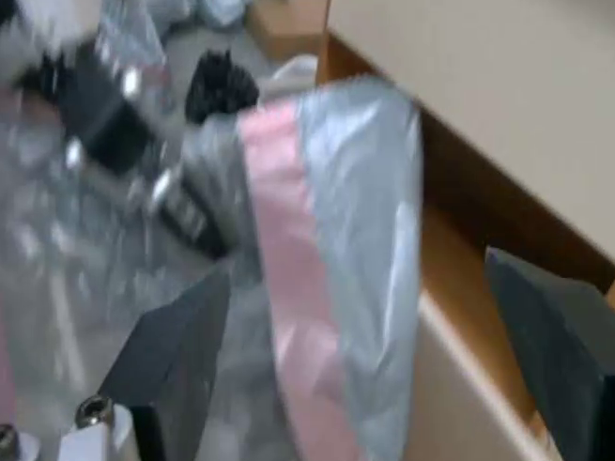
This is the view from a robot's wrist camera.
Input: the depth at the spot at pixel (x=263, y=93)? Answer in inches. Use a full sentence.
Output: The spot at pixel (x=263, y=93) has a depth from the camera of 39.7 inches.
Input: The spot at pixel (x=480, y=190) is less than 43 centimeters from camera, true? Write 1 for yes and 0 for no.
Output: 0
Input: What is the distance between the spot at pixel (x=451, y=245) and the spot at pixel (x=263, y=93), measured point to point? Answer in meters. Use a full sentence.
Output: Taking depth into account, the spot at pixel (x=451, y=245) and the spot at pixel (x=263, y=93) are 0.500 meters apart.
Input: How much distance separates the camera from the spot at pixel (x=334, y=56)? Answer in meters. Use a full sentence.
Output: Looking through the camera, the spot at pixel (x=334, y=56) is about 0.594 meters away.
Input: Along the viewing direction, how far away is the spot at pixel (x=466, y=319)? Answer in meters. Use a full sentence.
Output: The range from the camera to the spot at pixel (x=466, y=319) is 0.627 meters.
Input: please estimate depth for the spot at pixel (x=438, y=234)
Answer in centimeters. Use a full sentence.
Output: In camera coordinates, the spot at pixel (x=438, y=234) has a depth of 73.1 centimeters.
